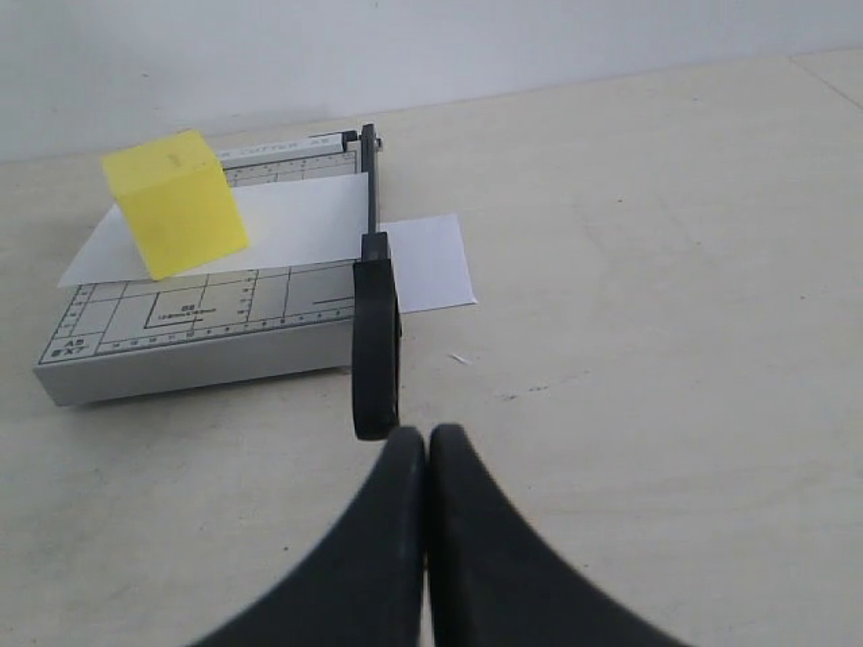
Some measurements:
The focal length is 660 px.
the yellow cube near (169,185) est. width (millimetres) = 59
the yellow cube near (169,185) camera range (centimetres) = 38.1
